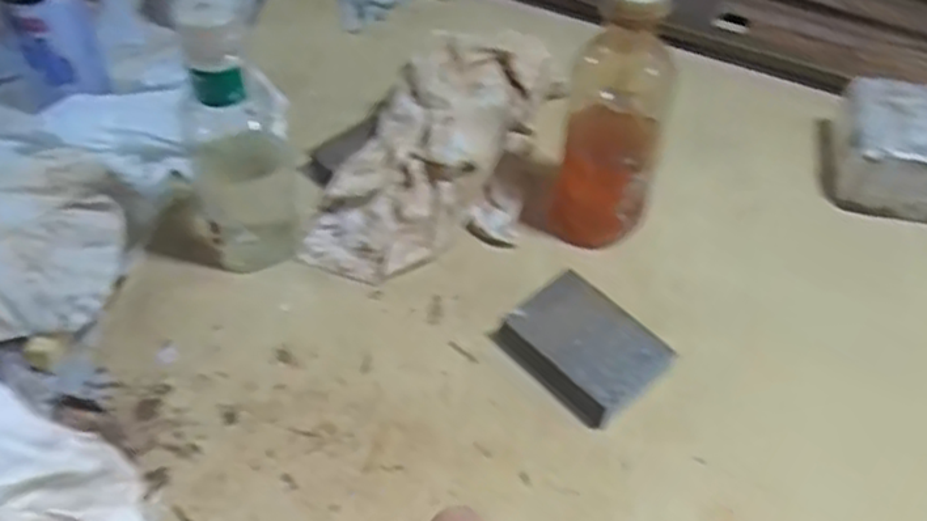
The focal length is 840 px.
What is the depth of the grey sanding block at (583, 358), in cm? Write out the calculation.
Endpoints: (531, 297), (639, 395)
Real span ≈ 9.8 cm
Span in pixels = √((639 − 531)² + (395 − 297)²) = 146 px
Depth = focal length × real span / span in pixels = 840 × 9.8 / 146 = 56.4 cm
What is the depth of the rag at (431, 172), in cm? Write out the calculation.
Endpoints: (298, 258), (544, 46)
Real span ≈ 25.0 cm
Span in pixels = √((544 − 298)² + (258 − 46)²) = 325 px
Depth = focal length × real span / span in pixels = 840 × 25.0 / 325 = 64.6 cm
